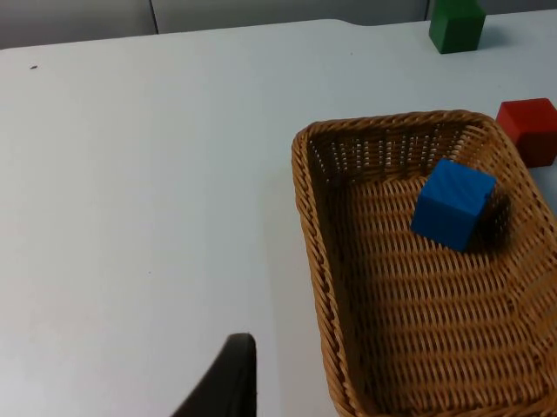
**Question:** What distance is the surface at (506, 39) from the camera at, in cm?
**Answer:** 71.5cm

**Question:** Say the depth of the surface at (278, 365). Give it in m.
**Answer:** 0.418m

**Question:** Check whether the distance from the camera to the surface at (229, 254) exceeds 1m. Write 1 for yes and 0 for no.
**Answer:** 0

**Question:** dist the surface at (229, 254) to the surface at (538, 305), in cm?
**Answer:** 26.0cm

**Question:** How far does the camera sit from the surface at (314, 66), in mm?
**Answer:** 688mm

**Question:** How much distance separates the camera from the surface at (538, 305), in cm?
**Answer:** 41.6cm

